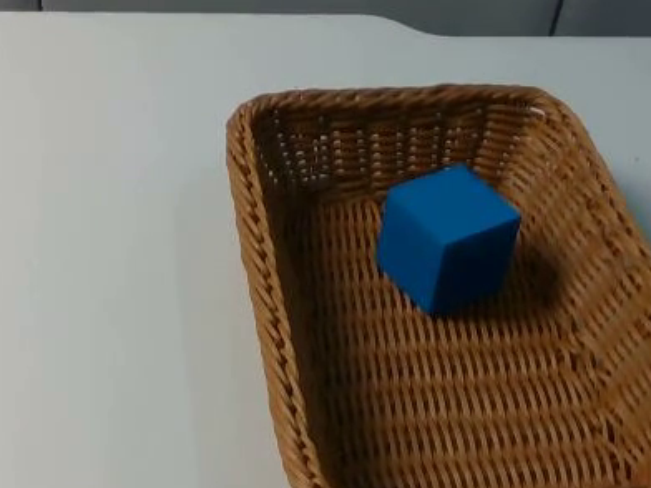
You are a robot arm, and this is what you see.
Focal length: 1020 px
> teleop here, will the blue cube fit between the pads at 10 cm open? Return a boolean.
True
> Camera-to-blue cube range? A rough figure will do.
51 cm
> Compute the depth of the basket in camera coordinates. A rough figure will do.
46 cm
